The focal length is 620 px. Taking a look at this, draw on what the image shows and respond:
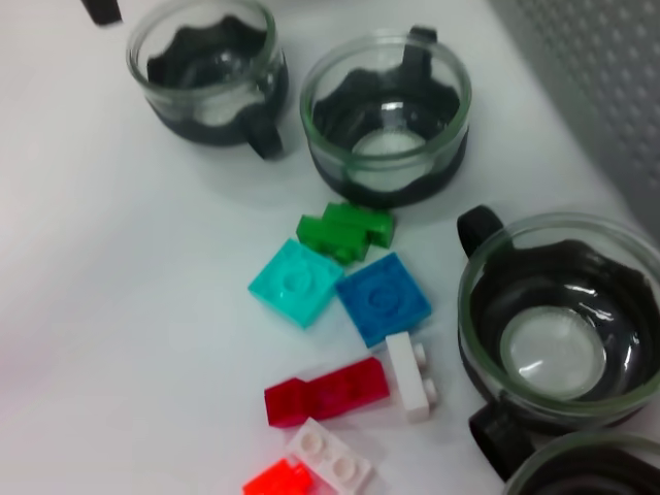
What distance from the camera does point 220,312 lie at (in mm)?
280

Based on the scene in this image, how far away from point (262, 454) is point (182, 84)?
202 mm

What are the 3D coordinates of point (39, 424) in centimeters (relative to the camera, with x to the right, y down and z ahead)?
(-12.5, 7.3, 26.7)

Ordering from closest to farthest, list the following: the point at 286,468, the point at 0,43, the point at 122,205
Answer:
the point at 286,468, the point at 122,205, the point at 0,43

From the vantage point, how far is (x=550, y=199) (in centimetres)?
28.2

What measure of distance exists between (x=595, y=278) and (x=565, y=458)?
0.080 metres

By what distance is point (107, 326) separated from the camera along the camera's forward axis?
285 millimetres

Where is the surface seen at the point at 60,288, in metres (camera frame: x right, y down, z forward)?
(-0.131, 0.017, 0.299)

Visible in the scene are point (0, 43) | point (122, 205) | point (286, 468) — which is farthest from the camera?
point (0, 43)

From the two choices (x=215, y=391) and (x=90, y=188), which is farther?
(x=90, y=188)

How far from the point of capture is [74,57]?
0.380 meters

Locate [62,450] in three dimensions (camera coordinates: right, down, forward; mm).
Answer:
(-113, 82, 259)

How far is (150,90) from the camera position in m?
0.304

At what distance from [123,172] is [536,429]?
236 millimetres

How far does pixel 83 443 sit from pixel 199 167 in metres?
0.142

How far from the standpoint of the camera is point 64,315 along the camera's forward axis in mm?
292

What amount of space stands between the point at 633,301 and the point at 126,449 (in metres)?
0.205

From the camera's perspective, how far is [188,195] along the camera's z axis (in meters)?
0.315

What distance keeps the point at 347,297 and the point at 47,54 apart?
0.260 metres

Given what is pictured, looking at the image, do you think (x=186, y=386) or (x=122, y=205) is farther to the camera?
(x=122, y=205)

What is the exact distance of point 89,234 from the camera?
31.3 cm

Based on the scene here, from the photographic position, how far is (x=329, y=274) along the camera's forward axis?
26.9cm
